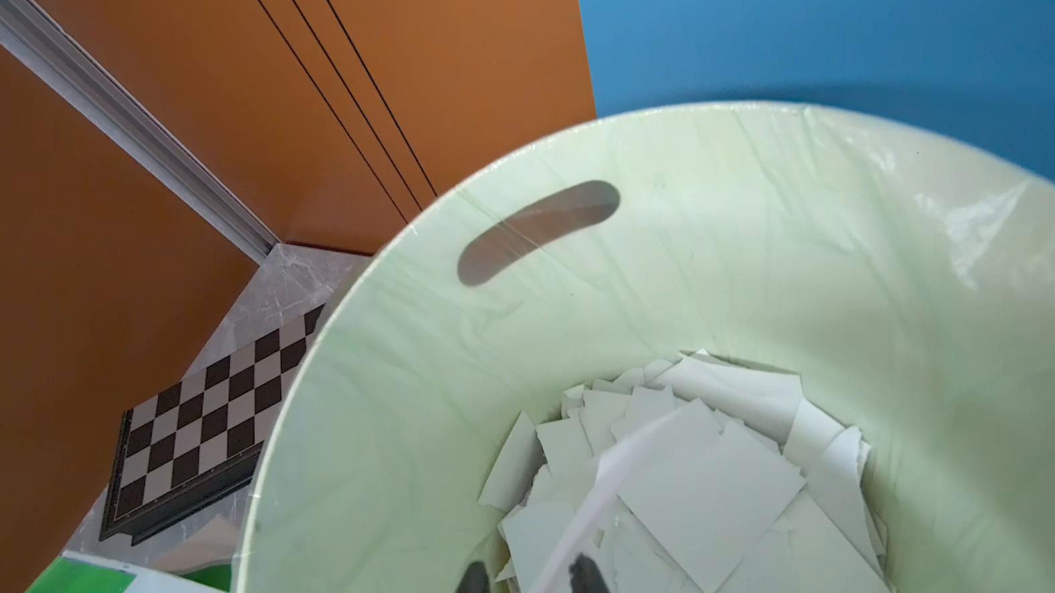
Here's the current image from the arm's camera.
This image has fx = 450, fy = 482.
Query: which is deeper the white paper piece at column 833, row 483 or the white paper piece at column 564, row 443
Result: the white paper piece at column 564, row 443
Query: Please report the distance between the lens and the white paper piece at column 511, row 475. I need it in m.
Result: approximately 0.325 metres
